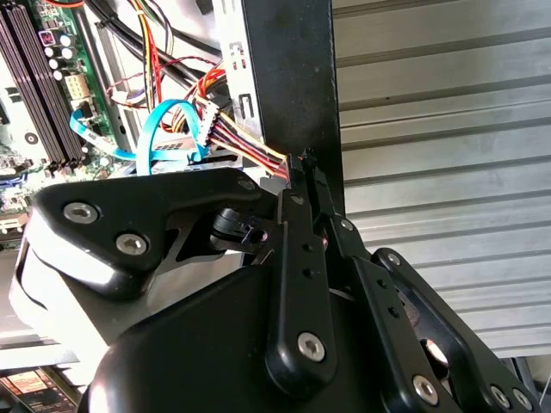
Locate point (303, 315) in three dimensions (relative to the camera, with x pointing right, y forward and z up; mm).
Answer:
(6, 73, -24)

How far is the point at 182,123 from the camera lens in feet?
0.843

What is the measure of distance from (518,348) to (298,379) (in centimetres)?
55.1

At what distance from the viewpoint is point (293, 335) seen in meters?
0.067

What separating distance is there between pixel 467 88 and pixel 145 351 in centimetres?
35.3

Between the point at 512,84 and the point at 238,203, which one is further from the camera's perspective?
the point at 512,84

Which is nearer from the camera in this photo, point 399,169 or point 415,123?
point 415,123

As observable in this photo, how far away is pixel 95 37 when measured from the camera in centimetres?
29.0

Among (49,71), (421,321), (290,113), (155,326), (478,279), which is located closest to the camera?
(155,326)

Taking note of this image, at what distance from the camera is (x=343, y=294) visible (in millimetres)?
97

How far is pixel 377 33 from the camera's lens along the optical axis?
29.5 centimetres

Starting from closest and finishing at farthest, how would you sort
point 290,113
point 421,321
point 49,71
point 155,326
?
point 155,326 < point 421,321 < point 290,113 < point 49,71

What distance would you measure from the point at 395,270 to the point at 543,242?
385 mm

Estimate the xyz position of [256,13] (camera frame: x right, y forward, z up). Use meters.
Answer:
(-0.007, 0.138, 0.078)

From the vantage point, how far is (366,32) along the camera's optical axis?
0.966 ft

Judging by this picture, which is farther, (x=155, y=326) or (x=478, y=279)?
(x=478, y=279)

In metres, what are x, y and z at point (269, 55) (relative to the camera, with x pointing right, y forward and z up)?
(-0.002, 0.145, 0.064)

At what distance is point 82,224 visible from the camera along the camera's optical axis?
0.072m

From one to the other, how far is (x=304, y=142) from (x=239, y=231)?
2.63 inches

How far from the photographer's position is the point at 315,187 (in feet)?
0.486

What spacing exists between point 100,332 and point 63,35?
0.297 m

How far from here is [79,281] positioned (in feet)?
0.234

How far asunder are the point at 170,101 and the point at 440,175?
0.940 ft
